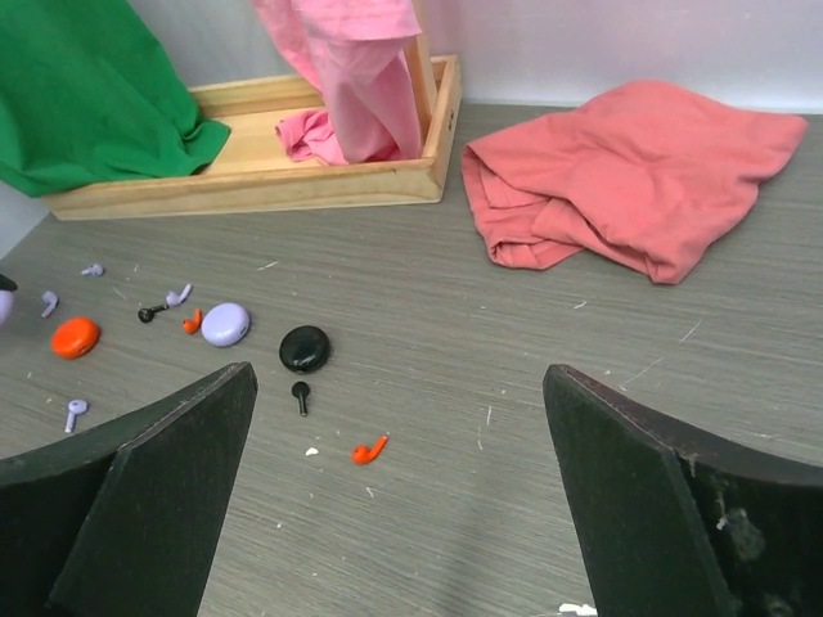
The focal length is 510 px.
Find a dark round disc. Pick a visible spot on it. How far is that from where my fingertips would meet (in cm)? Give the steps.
Where the fingertips would meet: at (397, 374), depth ~ 14.9 cm
Dark round disc: at (306, 346), depth ~ 47.3 cm
Ahead = object depth - fingertip depth = 47.3 - 14.9 = 32.4 cm
Right of the fingertips ~ -8.9 cm
Down from the fingertips ~ 1.2 cm
Distance = sqrt(ahead**2 + right**2 + down**2) = sqrt(32.4**2 + (-8.9)**2 + 1.2**2) = 33.6 cm
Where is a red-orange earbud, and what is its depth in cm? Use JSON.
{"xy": [361, 455], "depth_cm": 40.8}
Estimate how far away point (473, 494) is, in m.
0.382
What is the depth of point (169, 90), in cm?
73.3
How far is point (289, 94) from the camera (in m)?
0.743
